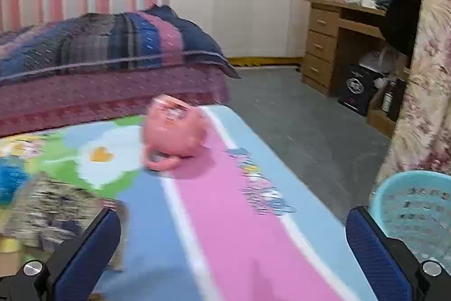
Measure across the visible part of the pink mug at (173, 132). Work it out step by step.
True size ≈ 9.7 cm
Edges: (161, 171), (183, 101)
Size in pixels = √((183 - 161)² + (171 - 101)²) = 73 px
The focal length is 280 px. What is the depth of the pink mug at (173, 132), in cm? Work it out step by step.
Distance = focal length · true size / size in pixels = 280 · 9.7 / 73 = 37.2 cm
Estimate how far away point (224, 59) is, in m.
1.10
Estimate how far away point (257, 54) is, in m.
2.67
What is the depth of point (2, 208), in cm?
25.3
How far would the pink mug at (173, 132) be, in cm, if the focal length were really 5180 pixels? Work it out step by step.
Distance = focal length · true size / size in pixels = 5180 · 9.7 / 73 = 688.3 cm
